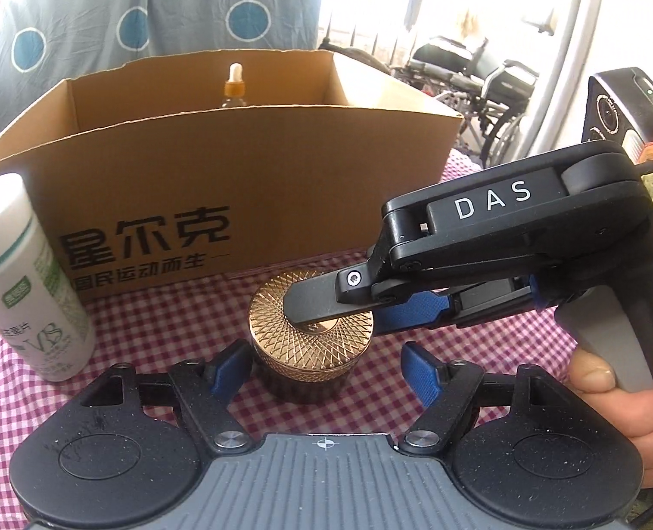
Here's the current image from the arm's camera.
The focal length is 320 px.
How far does the camera sit from the dropper bottle located at (234, 88) (centimetres)? Just the number. 26.3
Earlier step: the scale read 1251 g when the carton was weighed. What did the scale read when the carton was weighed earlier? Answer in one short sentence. The scale read 1251 g.
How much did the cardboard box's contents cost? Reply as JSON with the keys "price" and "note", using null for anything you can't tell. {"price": null, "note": "The price can't be told from the photo."}
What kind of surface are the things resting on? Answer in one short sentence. They are resting on a checked cloth.
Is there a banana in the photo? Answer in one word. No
From this vantage point, how far off is the cardboard box located at (262, 167) (centimetres)? Just the number. 15.6
What depth does the camera see the surface at (340, 392) at (centimetres)? Just the number. 15.5
